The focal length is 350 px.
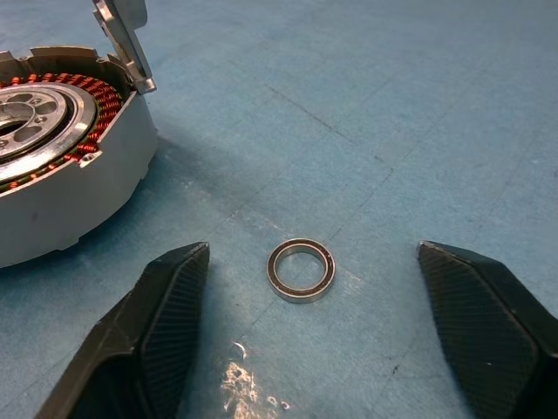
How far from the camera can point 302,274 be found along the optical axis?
0.106m

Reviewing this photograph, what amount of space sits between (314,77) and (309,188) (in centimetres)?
8.2

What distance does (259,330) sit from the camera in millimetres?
95

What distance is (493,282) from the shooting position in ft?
0.235

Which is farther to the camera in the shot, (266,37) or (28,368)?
(266,37)

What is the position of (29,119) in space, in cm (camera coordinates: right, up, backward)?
(-8.6, 3.2, -11.8)

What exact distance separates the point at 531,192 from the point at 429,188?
0.118ft

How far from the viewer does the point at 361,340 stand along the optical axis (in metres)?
0.093

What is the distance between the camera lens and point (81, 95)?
0.128m

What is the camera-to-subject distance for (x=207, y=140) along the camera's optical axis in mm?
151

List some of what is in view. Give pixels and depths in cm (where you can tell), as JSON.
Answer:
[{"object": "small ring", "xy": [301, 269]}, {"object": "table cover", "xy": [418, 105], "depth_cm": 16.2}]

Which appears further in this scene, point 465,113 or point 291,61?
point 291,61

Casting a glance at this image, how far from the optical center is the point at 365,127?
0.501ft

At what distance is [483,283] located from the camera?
0.238 feet

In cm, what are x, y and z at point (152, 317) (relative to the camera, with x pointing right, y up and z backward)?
(-2.4, -2.0, -6.5)

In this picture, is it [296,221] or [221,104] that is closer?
[296,221]

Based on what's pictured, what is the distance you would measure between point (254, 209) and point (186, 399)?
0.063 metres

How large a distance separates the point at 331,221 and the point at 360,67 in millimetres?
110
